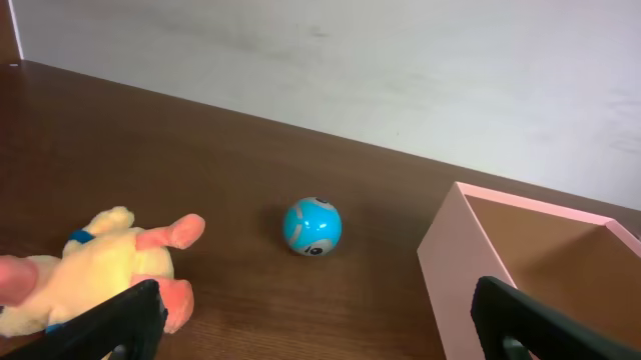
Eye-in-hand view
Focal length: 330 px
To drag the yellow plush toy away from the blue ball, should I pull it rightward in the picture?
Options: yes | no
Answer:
no
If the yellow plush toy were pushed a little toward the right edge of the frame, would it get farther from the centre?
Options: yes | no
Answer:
no
